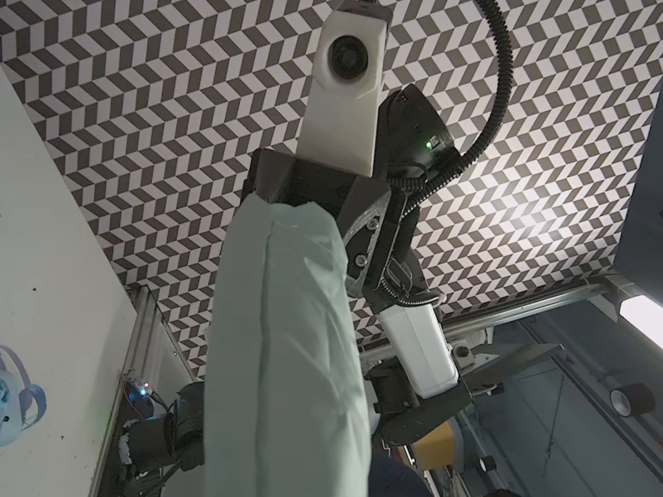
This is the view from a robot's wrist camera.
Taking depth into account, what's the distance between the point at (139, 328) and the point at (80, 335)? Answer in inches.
I get 6.6 in.
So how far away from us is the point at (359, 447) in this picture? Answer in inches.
Approximately 3.0 in.
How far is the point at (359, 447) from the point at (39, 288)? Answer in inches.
approx 18.8 in
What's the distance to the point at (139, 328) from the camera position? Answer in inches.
The point at (139, 328) sits about 25.5 in away.
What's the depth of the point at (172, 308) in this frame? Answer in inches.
28.7 in, roughly.
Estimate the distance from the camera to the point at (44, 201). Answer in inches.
Its depth is about 18.5 in.
